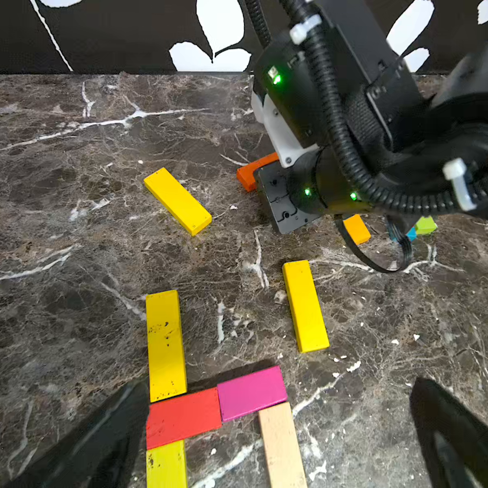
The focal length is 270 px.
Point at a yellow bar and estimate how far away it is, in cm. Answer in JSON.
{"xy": [164, 321], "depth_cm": 26.3}
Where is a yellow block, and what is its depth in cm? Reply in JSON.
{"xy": [166, 188], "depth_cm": 33.1}
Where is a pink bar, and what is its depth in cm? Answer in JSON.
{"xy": [253, 392], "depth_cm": 24.8}
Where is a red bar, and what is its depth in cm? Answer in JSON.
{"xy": [185, 415], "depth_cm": 23.1}
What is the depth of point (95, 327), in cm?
26.4
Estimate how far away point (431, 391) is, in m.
0.085
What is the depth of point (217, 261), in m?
0.315
